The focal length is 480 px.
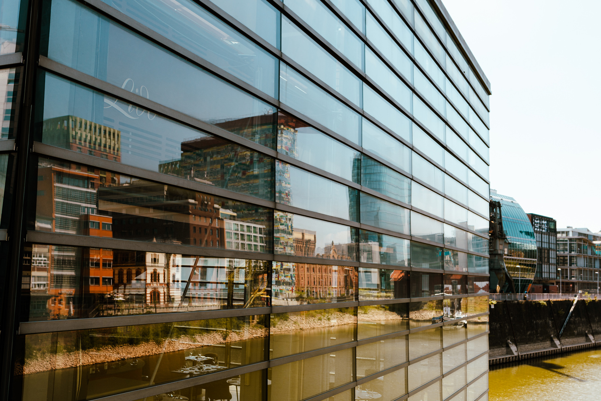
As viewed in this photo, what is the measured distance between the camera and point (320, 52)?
34.9 feet

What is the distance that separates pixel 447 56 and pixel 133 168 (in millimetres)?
17000

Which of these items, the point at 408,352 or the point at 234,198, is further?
the point at 408,352

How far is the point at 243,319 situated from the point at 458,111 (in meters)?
16.4

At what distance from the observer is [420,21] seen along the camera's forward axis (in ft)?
55.6

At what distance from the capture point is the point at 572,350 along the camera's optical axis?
226ft

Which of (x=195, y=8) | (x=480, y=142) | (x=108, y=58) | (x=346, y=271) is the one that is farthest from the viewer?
(x=480, y=142)

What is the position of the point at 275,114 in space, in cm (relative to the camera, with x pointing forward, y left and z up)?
(902, 48, 163)

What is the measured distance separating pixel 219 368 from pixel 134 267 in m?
2.31

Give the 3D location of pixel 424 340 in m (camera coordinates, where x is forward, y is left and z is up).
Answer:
(15.95, -4.13, -4.68)

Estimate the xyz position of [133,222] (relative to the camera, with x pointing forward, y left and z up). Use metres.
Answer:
(6.06, 2.12, -0.28)

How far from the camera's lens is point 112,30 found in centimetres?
591

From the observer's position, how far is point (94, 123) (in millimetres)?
5676

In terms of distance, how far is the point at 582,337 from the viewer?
73.4 metres

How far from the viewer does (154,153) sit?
643 cm

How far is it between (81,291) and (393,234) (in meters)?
10.1

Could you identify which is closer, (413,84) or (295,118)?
(295,118)

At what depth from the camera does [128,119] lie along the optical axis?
6.07 metres

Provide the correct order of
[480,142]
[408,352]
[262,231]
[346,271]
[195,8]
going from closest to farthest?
[195,8] < [262,231] < [346,271] < [408,352] < [480,142]

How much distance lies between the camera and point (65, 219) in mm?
5336

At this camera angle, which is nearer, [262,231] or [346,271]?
[262,231]

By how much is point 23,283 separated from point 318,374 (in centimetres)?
673

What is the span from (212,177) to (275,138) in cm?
196
